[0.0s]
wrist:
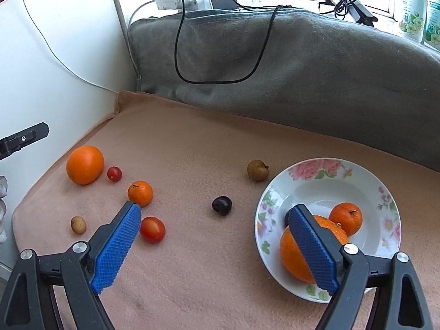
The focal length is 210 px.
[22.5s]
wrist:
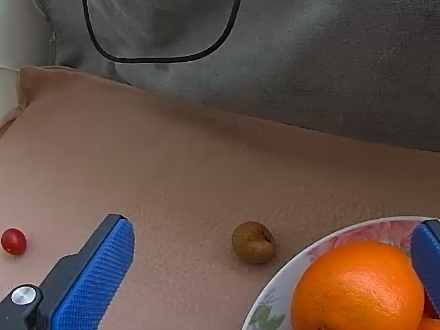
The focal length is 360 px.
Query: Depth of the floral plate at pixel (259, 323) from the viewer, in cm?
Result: 18.0
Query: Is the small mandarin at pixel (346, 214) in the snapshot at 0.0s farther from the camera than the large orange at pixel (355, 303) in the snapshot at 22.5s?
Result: yes
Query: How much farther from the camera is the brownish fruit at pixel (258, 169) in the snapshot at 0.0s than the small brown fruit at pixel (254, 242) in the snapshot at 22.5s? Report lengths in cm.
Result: 4.5
